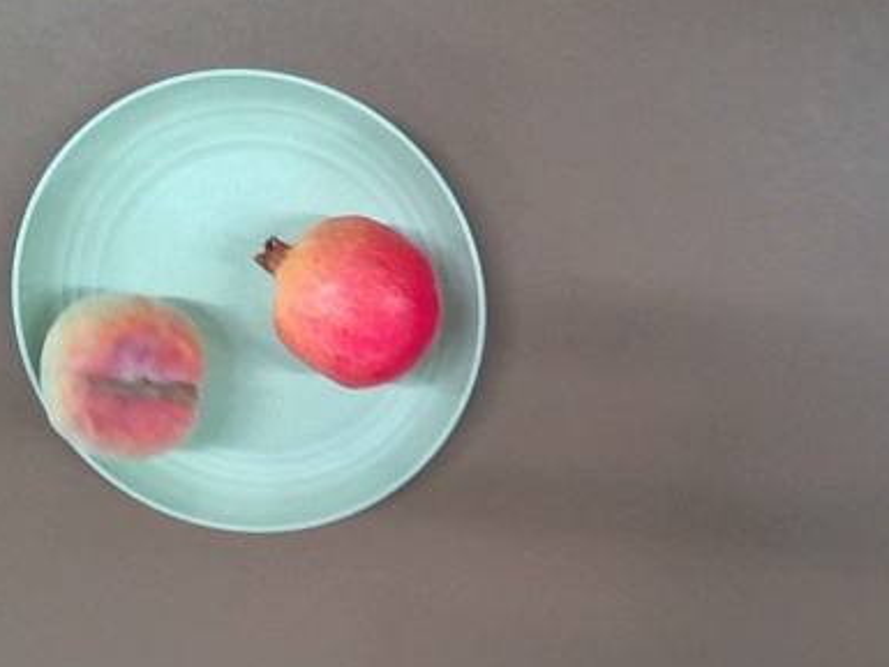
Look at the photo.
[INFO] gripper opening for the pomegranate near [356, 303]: 7.3 cm
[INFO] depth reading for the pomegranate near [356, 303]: 38.4 cm
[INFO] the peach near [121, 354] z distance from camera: 39.5 cm
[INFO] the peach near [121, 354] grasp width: 7.0 cm
